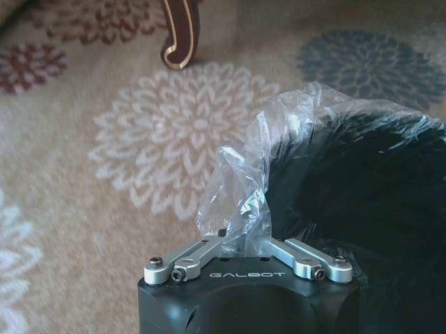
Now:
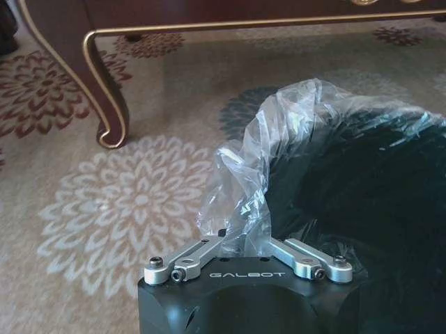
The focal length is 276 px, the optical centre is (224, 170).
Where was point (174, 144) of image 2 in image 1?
[242, 74]
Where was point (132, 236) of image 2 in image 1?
[186, 158]
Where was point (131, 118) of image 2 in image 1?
[199, 41]
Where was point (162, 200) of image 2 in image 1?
[222, 128]
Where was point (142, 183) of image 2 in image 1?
[203, 108]
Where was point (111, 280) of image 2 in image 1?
[159, 197]
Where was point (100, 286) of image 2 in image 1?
[147, 200]
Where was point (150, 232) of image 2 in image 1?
[205, 158]
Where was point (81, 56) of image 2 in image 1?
out of view
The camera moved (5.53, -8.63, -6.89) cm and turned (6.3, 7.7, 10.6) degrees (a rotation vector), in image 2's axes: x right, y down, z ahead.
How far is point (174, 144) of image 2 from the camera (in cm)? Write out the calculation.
Same point in image 1: (242, 74)
Lens distortion: small
With the camera's turn undone = (242, 74) rotated by (-6.3, -7.7, -10.6) degrees = (190, 108)
Disparity in y = 108 - 144 = -36 px
Pixels from centre = 108 - 170 = -62 px
Depth = (focal length * move down - pixels from centre * move ahead) / disparity = (276 * (-8.63) - (-62) * (-6.89)) / (-36) = (-2381.88 - 427.18) / (-36) = -2809.06 / (-36) = 78.0 cm
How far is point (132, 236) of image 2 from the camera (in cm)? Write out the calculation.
Same point in image 1: (186, 158)
Lens distortion: small
With the camera's turn undone = (186, 158) rotated by (-6.3, -7.7, -10.6) degrees = (148, 199)
Disparity in y = 199 - 236 = -37 px
Pixels from centre = 199 - 170 = 29 px
Depth = (focal length * move down - pixels from centre * move ahead) / disparity = (276 * (-8.63) - 29 * (-6.89)) / (-37) = (-2381.88 - (-199.81)) / (-37) = -2182.07 / (-37) = 59.0 cm
